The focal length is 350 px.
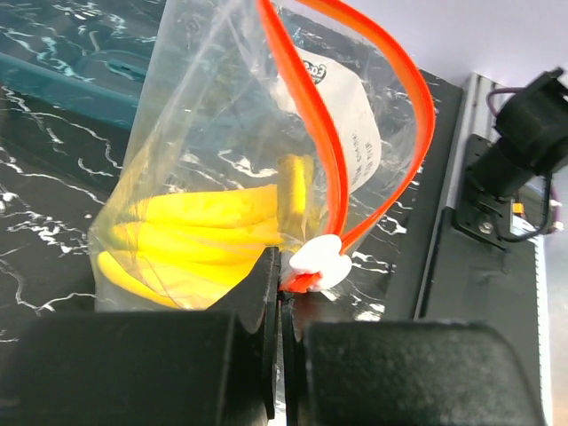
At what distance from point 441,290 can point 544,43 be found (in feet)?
1.706

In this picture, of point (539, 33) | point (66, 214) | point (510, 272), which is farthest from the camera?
point (539, 33)

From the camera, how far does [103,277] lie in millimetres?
285

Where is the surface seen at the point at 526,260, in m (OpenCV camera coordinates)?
(0.288, 0.053, 0.408)

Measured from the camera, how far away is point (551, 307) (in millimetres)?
380

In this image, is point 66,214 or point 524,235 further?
point 524,235

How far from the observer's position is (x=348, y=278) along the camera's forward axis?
1.135ft

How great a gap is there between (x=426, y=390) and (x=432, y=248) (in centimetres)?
39.6

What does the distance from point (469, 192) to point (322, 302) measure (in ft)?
1.403

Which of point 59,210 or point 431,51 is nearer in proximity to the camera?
point 59,210

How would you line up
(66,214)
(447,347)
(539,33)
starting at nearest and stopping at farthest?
(447,347)
(66,214)
(539,33)

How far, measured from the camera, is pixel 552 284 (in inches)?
15.69

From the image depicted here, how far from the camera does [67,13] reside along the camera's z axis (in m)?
0.494

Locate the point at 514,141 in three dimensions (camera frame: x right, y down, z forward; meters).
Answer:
(0.255, -0.083, 0.381)

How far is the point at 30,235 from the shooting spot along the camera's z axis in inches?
11.85

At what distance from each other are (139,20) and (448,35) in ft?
1.758

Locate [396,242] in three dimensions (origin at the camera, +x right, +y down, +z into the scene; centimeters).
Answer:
(12.4, 3.0, 38.5)

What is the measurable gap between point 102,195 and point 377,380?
36.2cm

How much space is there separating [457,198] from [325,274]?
1.332 ft

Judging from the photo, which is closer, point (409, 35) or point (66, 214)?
point (66, 214)

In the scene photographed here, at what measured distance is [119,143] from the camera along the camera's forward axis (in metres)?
0.381

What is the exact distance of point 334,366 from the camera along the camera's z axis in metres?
0.035

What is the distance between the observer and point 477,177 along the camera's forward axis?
0.451 meters
